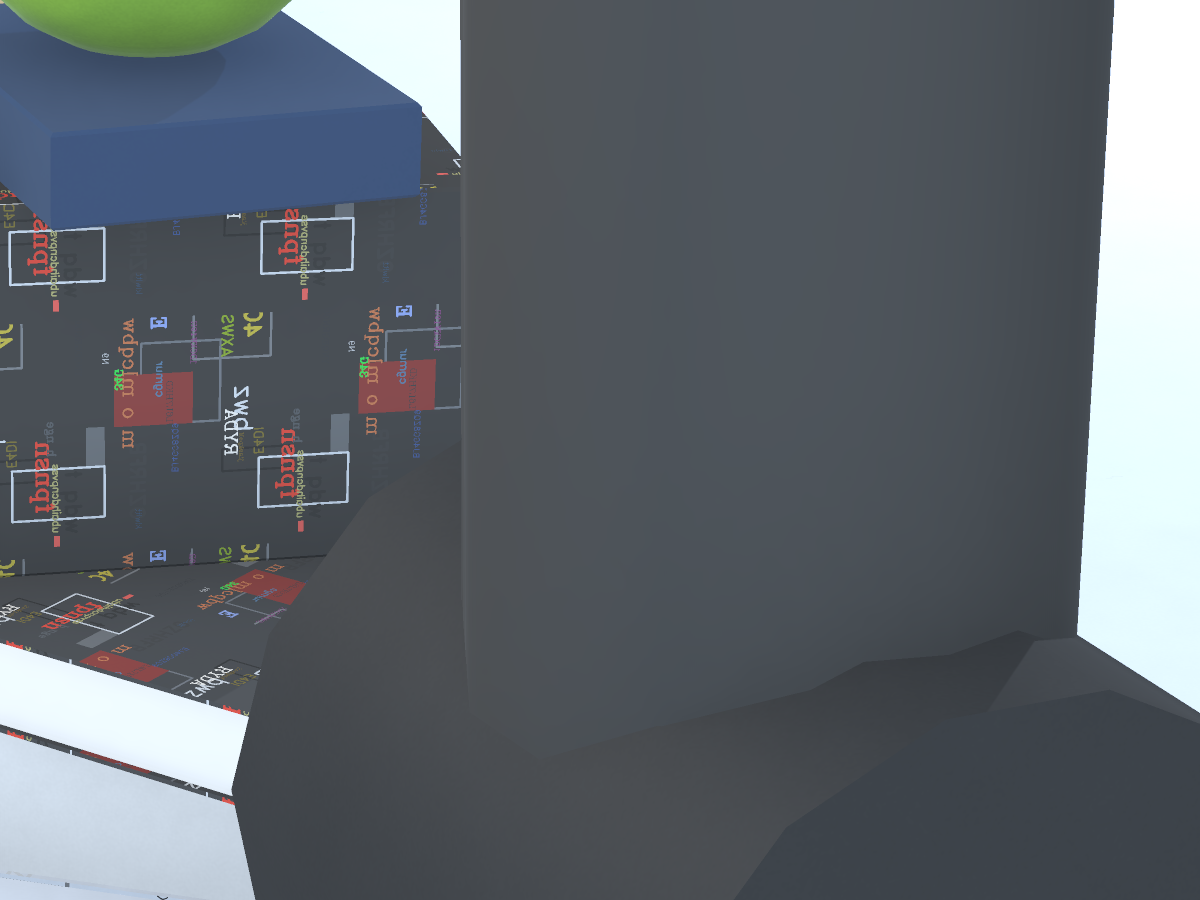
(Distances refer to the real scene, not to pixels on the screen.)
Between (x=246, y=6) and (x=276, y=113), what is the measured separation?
0.029 metres

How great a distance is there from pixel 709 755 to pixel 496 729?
0.041 metres

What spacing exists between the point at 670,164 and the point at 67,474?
0.396m

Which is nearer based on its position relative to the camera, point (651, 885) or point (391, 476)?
point (651, 885)

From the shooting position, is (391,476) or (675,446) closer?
(675,446)

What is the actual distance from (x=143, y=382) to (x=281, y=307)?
3.3 centimetres

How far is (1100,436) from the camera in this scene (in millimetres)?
1127

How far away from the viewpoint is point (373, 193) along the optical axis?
0.832 metres

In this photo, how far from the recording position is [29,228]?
823 millimetres

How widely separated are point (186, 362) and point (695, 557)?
0.370 meters

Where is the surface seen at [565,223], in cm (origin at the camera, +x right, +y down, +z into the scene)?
(-0.4, -2.7, 48.1)

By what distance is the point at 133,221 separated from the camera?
2.662ft

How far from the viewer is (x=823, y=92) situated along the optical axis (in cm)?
46.4

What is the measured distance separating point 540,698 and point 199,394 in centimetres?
35.1

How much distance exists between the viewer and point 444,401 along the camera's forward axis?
0.862m

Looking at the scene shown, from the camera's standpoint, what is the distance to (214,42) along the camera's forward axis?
0.842 meters

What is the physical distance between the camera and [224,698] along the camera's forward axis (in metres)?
0.795

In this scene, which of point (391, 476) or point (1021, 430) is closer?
point (1021, 430)

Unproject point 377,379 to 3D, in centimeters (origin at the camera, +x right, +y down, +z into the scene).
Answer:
(-4.8, -1.5, 85.6)

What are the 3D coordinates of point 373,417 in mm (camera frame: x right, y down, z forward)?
(-49, -7, 859)

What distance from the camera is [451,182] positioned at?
0.849 m
